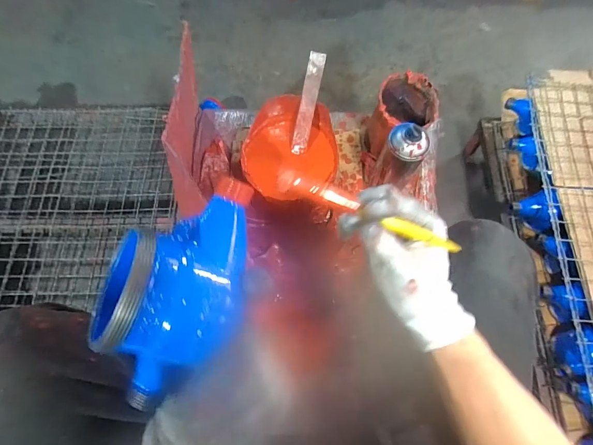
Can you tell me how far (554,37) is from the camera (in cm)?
103.9

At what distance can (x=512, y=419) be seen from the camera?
300mm

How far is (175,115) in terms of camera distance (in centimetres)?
48.2

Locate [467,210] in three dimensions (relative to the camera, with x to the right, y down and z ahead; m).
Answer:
(0.429, -0.029, 0.883)

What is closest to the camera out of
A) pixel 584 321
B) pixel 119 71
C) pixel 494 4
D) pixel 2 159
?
pixel 584 321

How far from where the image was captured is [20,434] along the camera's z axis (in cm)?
30.7

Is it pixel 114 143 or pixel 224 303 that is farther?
pixel 114 143

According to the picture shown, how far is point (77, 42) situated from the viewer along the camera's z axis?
101.6cm

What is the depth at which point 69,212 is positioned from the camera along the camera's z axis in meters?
0.759

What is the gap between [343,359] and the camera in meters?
0.450

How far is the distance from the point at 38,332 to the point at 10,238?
0.537 metres

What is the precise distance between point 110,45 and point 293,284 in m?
0.890

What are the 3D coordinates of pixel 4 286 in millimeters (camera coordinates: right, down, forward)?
(-587, 129, 704)

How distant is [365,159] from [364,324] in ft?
1.104

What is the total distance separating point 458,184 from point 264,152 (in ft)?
1.934

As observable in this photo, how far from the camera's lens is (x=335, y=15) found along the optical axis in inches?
44.57

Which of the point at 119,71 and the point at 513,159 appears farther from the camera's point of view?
the point at 119,71

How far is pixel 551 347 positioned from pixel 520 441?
44.7cm

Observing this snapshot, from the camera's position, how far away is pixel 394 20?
1103 mm

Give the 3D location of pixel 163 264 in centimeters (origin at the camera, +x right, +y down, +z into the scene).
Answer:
(-7.7, 2.4, 20.4)

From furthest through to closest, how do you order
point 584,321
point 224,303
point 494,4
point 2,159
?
point 494,4
point 2,159
point 584,321
point 224,303

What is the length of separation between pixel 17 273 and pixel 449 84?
118.3 centimetres

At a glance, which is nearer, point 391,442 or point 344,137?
point 391,442
